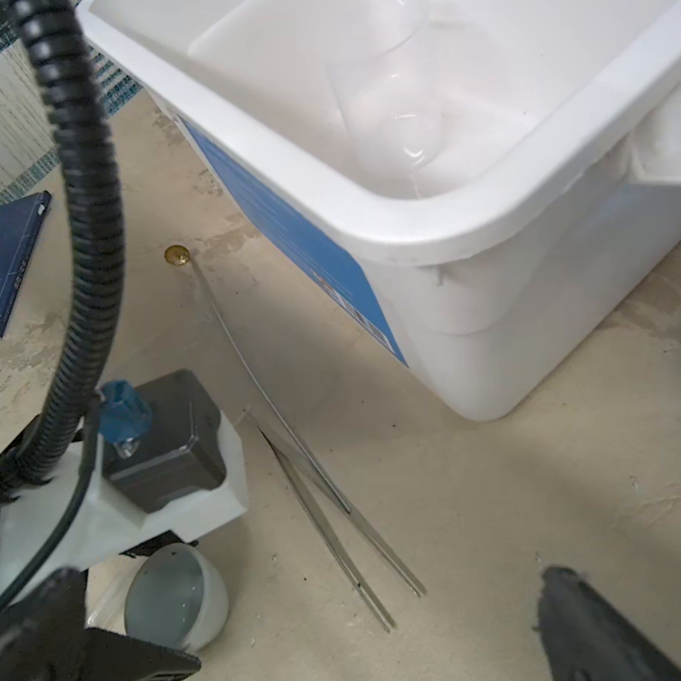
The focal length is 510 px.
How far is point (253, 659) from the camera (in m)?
0.244
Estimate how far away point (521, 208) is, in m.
0.116
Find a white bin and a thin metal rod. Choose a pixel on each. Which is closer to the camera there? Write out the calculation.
White bin: at (633, 99), depth ≈ 12.0 cm
Thin metal rod: at (287, 469), depth ≈ 29.1 cm
Comparison: 12.0 < 29.1
Closer: white bin
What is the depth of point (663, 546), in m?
0.212
